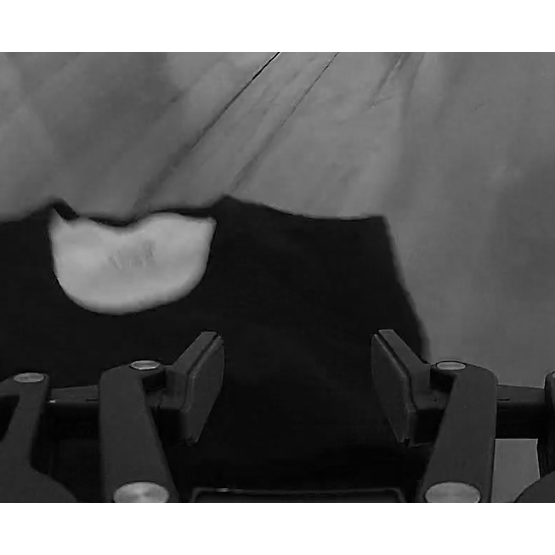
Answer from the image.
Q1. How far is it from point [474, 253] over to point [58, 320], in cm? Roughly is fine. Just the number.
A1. 28

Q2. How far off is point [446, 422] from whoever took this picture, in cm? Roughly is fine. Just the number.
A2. 8

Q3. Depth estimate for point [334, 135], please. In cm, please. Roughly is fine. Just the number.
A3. 43

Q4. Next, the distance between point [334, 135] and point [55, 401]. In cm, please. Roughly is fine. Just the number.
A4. 38

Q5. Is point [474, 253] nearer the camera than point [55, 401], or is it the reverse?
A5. point [55, 401]

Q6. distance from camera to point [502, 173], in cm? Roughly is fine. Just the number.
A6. 36

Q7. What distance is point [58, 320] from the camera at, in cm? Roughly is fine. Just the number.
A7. 34

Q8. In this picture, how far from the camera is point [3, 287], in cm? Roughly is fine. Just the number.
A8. 37

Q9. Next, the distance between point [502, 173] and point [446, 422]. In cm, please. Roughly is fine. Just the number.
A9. 34

